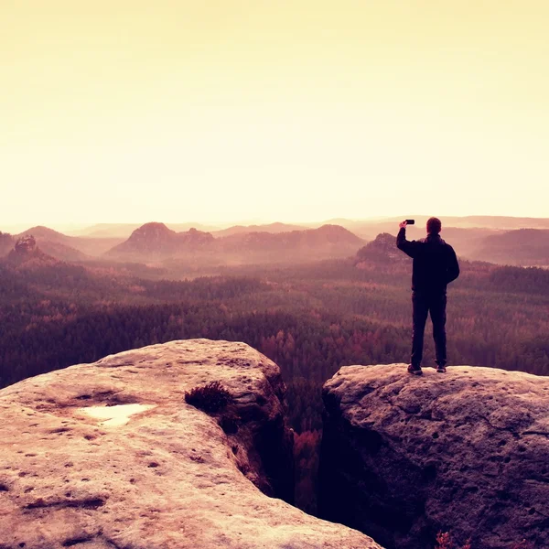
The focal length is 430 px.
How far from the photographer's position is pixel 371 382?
992 cm

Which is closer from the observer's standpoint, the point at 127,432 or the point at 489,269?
the point at 127,432

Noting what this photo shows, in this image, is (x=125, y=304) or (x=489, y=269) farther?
(x=489, y=269)

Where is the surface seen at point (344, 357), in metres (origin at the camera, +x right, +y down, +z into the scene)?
(3.59, 4.25, 21.86)

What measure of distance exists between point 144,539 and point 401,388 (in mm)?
6456

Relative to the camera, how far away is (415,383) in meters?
9.24

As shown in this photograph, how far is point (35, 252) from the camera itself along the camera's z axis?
62.2 m

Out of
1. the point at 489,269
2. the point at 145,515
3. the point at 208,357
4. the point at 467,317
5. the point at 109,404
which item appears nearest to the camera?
the point at 145,515

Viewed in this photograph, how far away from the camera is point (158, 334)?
25.5 meters

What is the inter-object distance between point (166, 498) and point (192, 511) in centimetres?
45

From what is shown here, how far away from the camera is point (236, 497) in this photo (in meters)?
5.48

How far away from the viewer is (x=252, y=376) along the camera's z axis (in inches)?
385

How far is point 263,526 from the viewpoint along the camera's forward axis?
15.6 feet

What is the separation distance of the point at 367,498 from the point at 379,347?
47.3 feet

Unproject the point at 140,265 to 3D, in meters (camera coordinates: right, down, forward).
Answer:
(-23.33, -1.51, 74.12)

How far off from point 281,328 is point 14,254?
2080 inches

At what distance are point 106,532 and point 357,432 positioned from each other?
6057mm

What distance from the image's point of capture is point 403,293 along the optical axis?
42.6m

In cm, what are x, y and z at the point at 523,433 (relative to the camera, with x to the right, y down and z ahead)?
(439, 280, 750)

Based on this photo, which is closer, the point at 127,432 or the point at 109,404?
the point at 127,432

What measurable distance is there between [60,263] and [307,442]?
5680 centimetres

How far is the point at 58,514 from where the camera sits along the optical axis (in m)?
4.71

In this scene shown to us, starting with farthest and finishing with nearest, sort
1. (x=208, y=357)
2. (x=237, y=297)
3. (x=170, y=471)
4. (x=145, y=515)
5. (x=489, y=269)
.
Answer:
1. (x=489, y=269)
2. (x=237, y=297)
3. (x=208, y=357)
4. (x=170, y=471)
5. (x=145, y=515)
